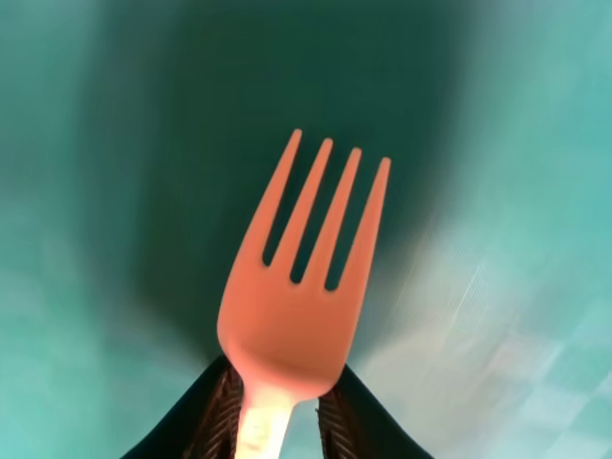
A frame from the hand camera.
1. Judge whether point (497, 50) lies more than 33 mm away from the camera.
Yes.
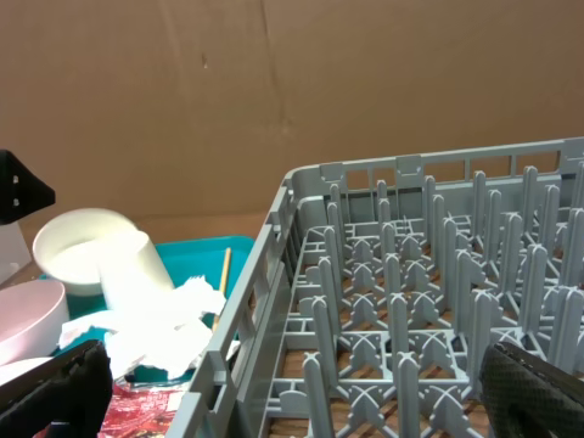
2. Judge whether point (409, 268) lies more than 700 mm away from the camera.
No.
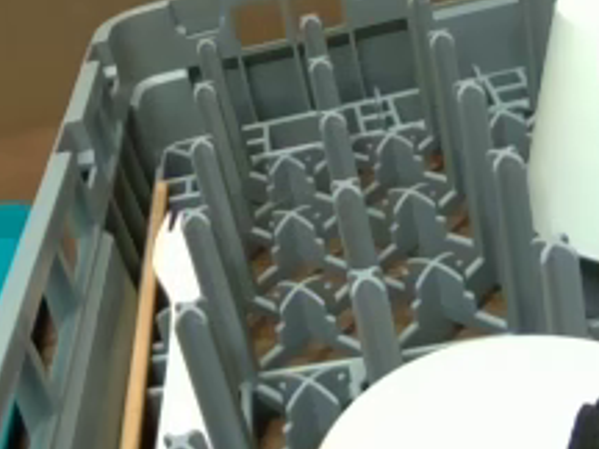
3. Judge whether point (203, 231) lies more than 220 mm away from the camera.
Yes.
